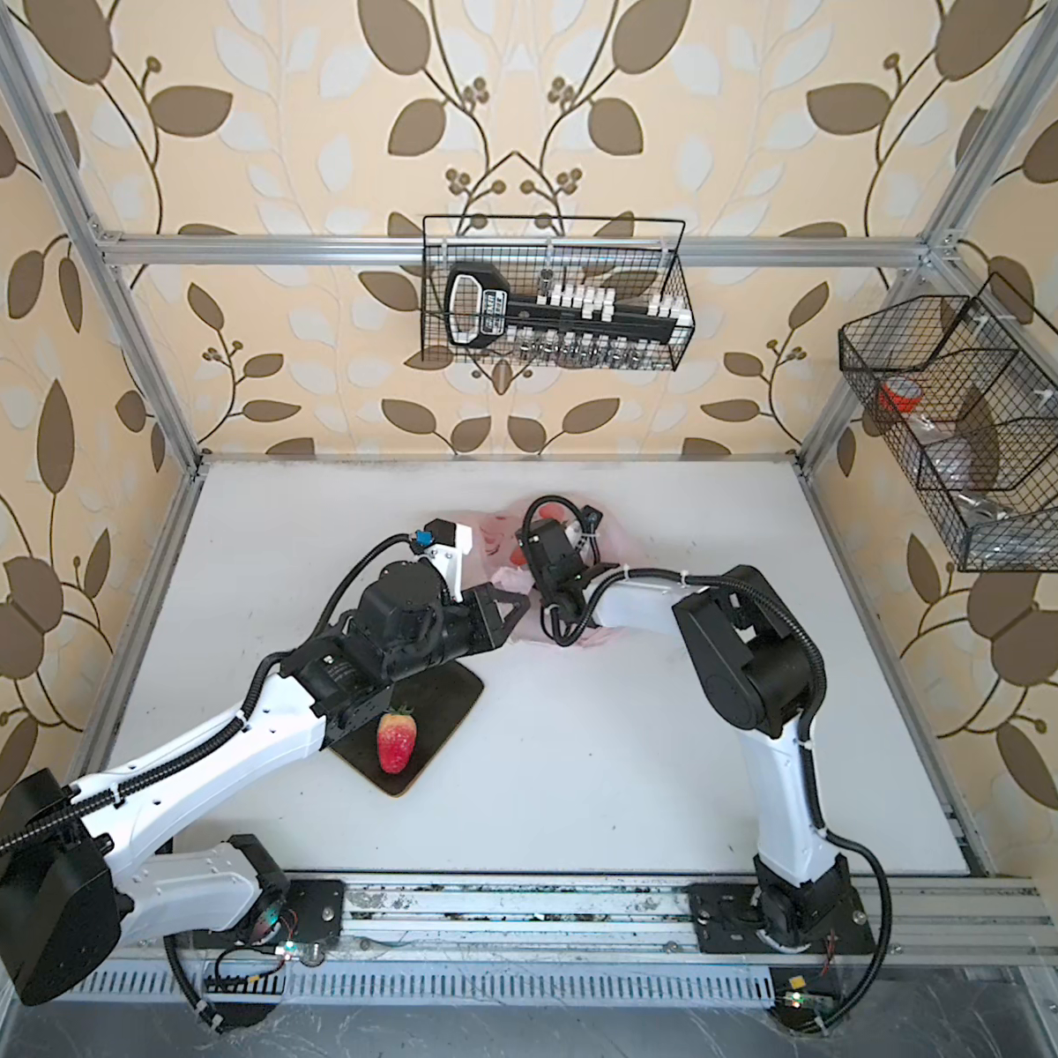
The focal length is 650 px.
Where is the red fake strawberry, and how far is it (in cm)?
(398, 729), 84.9 cm
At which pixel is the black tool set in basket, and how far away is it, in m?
(481, 309), 0.860 m
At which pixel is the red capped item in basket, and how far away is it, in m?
(903, 393), 0.899 m
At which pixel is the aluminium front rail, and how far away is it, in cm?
(955, 918), 76.1 cm
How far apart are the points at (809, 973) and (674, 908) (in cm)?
15.1
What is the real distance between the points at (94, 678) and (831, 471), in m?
1.31
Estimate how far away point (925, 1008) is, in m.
0.70
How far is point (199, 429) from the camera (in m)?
1.24
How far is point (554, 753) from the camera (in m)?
0.87
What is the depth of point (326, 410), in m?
1.19
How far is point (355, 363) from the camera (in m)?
1.11
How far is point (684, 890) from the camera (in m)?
0.78
